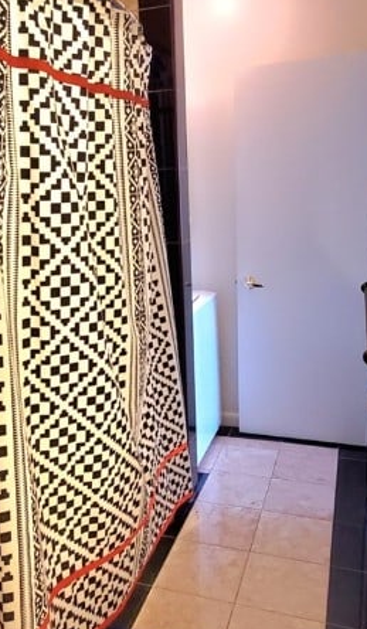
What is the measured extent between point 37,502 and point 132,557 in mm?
582

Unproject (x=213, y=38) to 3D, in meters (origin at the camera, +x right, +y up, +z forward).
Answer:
(0.15, 1.36, 3.15)

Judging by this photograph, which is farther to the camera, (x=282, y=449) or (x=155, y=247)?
(x=282, y=449)

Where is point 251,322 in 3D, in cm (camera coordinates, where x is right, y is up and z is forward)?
(37, -5, 319)

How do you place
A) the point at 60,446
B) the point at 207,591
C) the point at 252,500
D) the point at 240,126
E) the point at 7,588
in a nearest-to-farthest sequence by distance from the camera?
the point at 7,588, the point at 60,446, the point at 207,591, the point at 252,500, the point at 240,126

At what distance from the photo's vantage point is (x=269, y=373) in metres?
3.19

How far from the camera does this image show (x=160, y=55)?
2261 mm

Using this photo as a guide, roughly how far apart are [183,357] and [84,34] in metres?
1.28

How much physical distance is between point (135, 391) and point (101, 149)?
715 mm

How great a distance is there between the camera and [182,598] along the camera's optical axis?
6.39 ft

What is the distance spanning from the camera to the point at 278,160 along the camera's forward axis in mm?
3020

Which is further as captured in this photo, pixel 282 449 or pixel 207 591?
pixel 282 449

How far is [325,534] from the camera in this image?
7.54 feet

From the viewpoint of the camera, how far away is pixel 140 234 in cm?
192

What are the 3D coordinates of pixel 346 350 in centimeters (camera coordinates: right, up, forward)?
(84, -19, 301)

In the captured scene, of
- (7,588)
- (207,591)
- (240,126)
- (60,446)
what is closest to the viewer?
(7,588)

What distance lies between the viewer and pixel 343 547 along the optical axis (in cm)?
221

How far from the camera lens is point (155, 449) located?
2.09 metres

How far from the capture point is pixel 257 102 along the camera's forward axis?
3.02 metres

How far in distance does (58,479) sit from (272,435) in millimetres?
1908

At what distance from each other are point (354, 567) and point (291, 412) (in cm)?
117

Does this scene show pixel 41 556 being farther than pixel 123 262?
No

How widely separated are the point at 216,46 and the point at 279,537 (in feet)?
7.90
